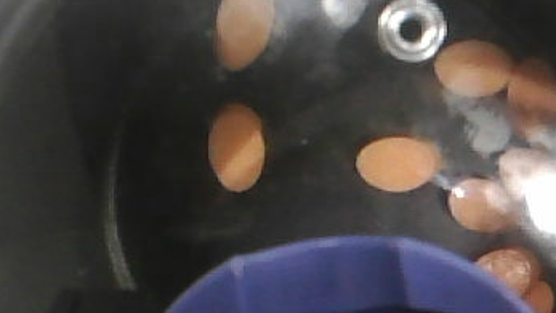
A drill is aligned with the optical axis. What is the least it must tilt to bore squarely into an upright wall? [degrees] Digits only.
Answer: 82
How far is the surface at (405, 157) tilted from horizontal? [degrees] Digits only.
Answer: 2
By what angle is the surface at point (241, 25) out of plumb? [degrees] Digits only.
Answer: 83
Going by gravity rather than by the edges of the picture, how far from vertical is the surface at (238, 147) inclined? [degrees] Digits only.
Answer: 89
